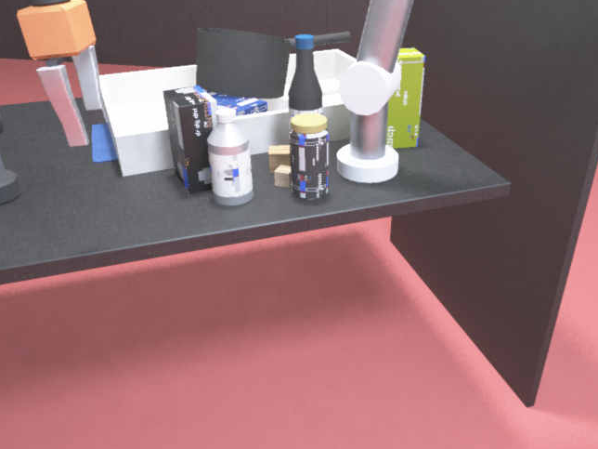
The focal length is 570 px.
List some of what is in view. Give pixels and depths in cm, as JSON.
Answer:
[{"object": "pot", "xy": [247, 61], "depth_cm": 115.8}, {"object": "box", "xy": [190, 135], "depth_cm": 91.9}, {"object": "bottle", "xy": [229, 160], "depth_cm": 89.2}, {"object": "jar", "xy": [309, 155], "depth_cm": 89.6}]

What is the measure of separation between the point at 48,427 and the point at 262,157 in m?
0.79

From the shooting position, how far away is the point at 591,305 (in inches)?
63.81

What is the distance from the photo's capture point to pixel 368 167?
970mm

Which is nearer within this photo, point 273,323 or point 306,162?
point 306,162

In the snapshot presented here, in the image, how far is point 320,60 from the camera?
148.2 cm

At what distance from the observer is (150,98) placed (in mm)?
1373

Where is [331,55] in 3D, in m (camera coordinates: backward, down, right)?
(-1.485, -0.438, 0.084)

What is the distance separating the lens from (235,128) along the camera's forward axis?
2.911ft

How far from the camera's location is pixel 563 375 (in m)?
1.39

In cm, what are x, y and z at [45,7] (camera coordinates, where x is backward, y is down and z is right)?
(-62.6, -23.2, -27.2)

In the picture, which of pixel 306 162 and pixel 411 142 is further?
pixel 411 142

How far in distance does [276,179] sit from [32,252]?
0.39 meters

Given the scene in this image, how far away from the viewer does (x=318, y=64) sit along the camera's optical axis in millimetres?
1484

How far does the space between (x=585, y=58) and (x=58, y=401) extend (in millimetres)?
1333

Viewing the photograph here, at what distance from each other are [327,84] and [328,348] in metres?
0.69

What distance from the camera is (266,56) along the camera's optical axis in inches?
45.94

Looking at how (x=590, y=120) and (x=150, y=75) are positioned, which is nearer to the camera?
(x=590, y=120)
